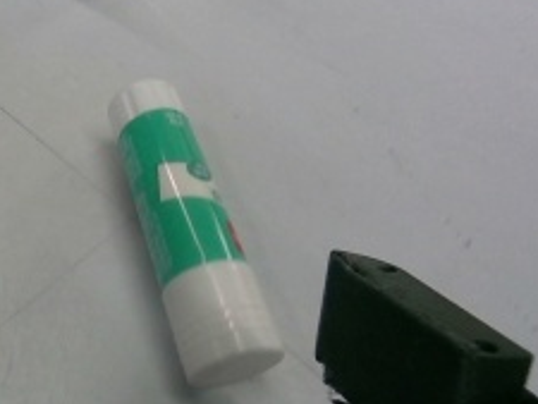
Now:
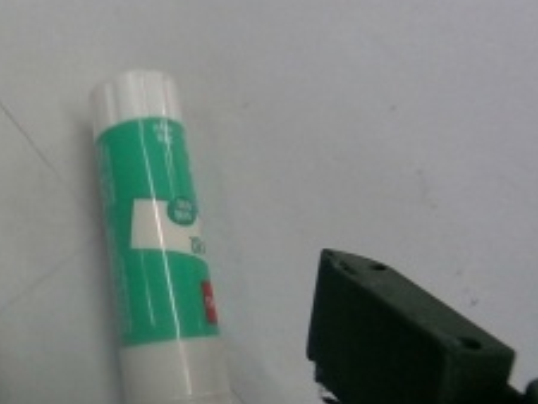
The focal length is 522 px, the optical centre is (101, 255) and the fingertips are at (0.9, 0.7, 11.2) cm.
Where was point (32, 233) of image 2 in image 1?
[68, 224]
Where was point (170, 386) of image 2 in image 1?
[208, 300]
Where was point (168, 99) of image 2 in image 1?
[173, 98]
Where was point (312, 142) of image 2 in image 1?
[296, 137]
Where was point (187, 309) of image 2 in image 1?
[212, 240]
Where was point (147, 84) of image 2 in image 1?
[155, 88]
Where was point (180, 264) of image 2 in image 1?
[204, 207]
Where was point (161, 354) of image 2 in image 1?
[195, 277]
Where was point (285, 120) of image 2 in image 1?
[271, 124]
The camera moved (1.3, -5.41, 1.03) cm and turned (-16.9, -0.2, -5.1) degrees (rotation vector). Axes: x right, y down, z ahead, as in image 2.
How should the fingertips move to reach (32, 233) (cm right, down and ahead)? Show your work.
Match in image 1: (68, 224)
Lens distortion: small
Without the rotation = (68, 224) rotated by (16.9, 0.2, 5.1) degrees = (78, 59)
Disparity in y = 59 − 233 = -174 px
Pixels from centre = 59 − 255 = -196 px
Depth = (focal length × move down − pixels from centre × move ahead) ÷ disparity = (522 × (-5.41) − (-196) × 1.03) ÷ (-174) = (-2824.02 − (-201.88)) ÷ (-174) = -2622.14 ÷ (-174) = 15.1 cm
Right of the camera = (x − centre x) × depth ÷ focal length = (32 − 101) × 15.1 ÷ 522 = -2.0 cm
Down from the camera = (y − centre y) × depth ÷ focal length = (233 − 255) × 15.1 ÷ 522 = -0.6 cm
From the fingertips = (right, down, depth) − fingertips = (-2.0, -0.6, 15.1) − (0.9, 0.7, 11.2) = (-2.9, -1.3, 3.9) cm
Between the fingers? no
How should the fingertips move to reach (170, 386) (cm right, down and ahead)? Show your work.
Match in image 1: (208, 300)
Lens distortion: small
Without the rotation = (208, 300) rotated by (16.9, 0.2, 5.1) degrees = (214, 154)
Disparity in y = 154 − 386 = -232 px
Pixels from centre = 154 − 255 = -101 px
Depth = (focal length × move down − pixels from centre × move ahead) ÷ disparity = (522 × (-5.41) − (-101) × 1.03) ÷ (-232) = (-2824.02 − (-104.03)) ÷ (-232) = -2719.99 ÷ (-232) = 11.7 cm
Right of the camera = (x − centre x) × depth ÷ focal length = (170 − 101) × 11.7 ÷ 522 = 1.5 cm
Down from the camera = (y − centre y) × depth ÷ focal length = (386 − 255) × 11.7 ÷ 522 = 2.9 cm
From the fingertips = (right, down, depth) − fingertips = (1.5, 2.9, 11.7) − (0.9, 0.7, 11.2) = (0.6, 2.2, 0.5) cm
Between the fingers? no
